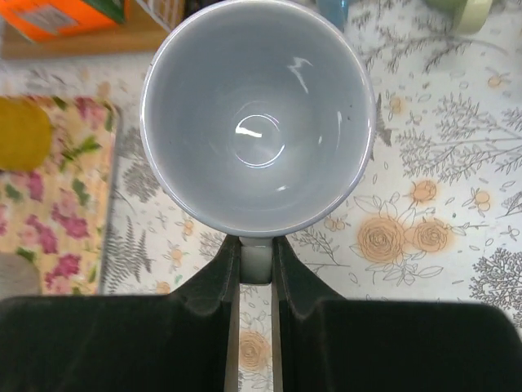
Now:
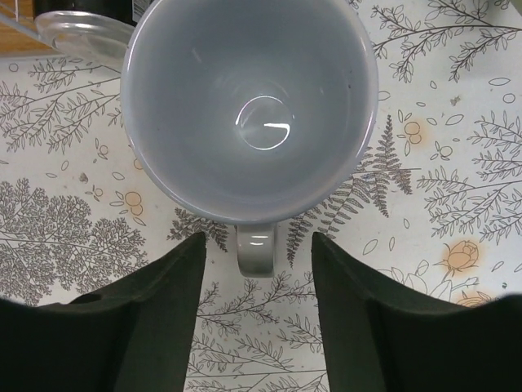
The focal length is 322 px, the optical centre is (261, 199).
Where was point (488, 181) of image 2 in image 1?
[446, 140]
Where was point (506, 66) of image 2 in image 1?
[463, 64]
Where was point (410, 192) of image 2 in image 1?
[390, 144]
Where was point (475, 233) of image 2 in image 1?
[435, 176]
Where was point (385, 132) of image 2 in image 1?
[376, 104]
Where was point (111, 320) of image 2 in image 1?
on the gripper
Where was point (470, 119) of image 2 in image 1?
[435, 98]
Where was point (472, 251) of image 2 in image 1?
[431, 189]
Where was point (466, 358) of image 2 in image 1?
on the gripper
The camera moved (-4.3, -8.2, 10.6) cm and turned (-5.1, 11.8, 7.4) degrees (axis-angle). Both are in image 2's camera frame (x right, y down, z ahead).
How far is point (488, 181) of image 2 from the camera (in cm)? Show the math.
In image 1: (446, 140)
Lens distortion: small
With the camera's turn undone = (446, 140) rotated by (5.1, -11.8, -7.4) degrees = (359, 98)
Shift in x = 359 - 488 = -129 px
Pixels from centre = 359 - 261 = 98 px
Depth = (focal length * move right - pixels from centre * move ahead) / shift = (322 * (-4.3) - 98 * 10.6) / (-129) = (-1384.6 - 1038.8) / (-129) = -2423.4 / (-129) = 18.8 cm
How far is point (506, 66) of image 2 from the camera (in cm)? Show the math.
In image 1: (463, 64)
Lens distortion: small
With the camera's turn undone = (463, 64) rotated by (5.1, -11.8, -7.4) degrees = (368, 24)
Shift in x = 368 - 506 = -138 px
Pixels from centre = 368 - 261 = 107 px
Depth = (focal length * move right - pixels from centre * move ahead) / shift = (322 * (-4.3) - 107 * 10.6) / (-138) = (-1384.6 - 1134.2) / (-138) = -2518.8 / (-138) = 18.3 cm
